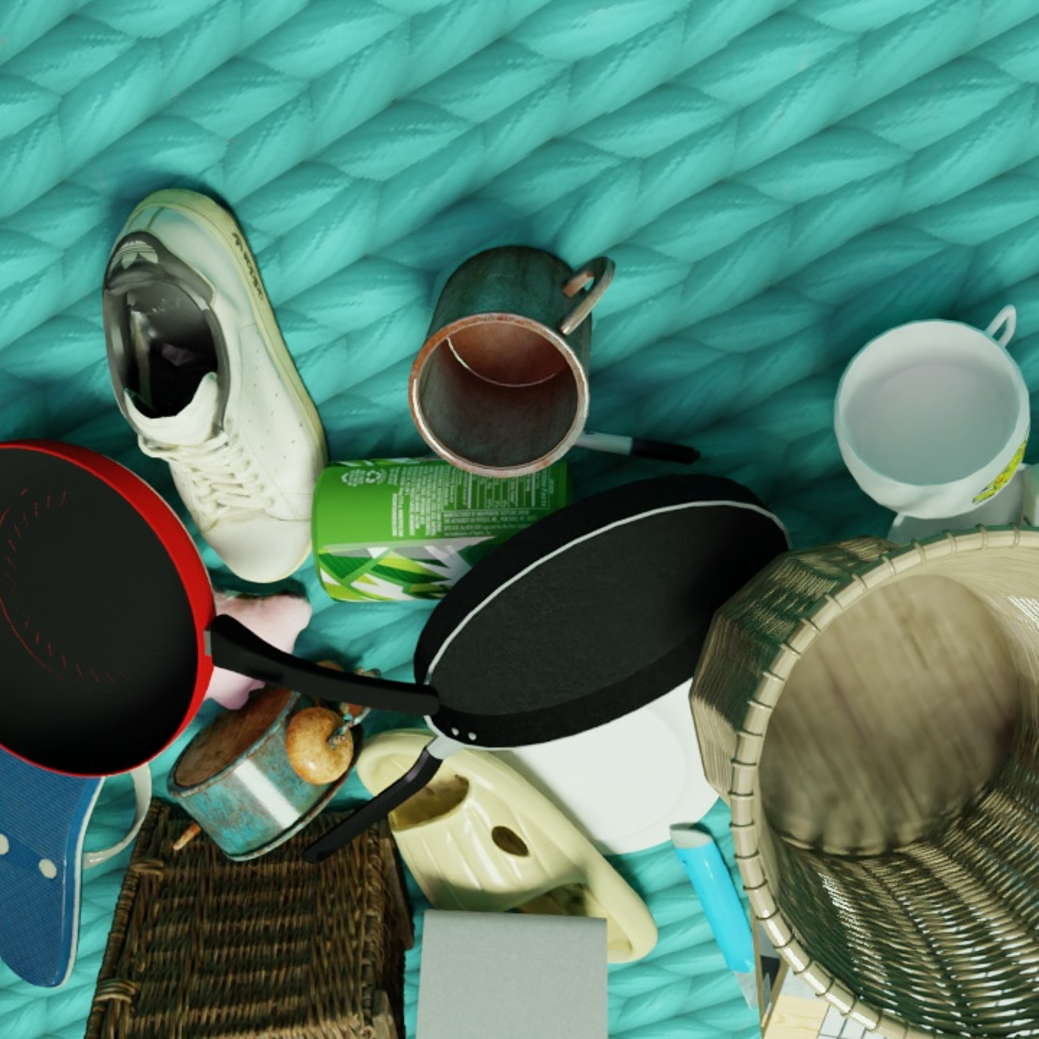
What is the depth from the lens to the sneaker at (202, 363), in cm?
73.8
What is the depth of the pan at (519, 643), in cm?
76.8
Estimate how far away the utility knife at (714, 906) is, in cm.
95.0
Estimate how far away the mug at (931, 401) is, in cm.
68.4
